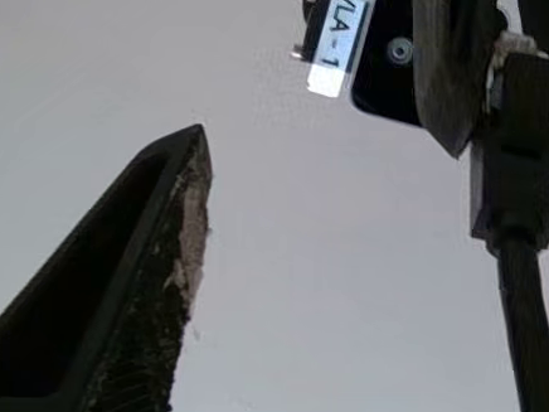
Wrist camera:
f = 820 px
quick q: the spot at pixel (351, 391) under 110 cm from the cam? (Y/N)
Y

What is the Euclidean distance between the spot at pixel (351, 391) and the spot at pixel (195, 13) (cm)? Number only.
31.3

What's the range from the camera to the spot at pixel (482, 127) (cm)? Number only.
12.3

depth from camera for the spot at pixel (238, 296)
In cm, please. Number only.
58.0

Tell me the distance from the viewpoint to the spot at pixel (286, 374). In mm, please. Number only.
567

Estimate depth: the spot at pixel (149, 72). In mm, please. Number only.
631

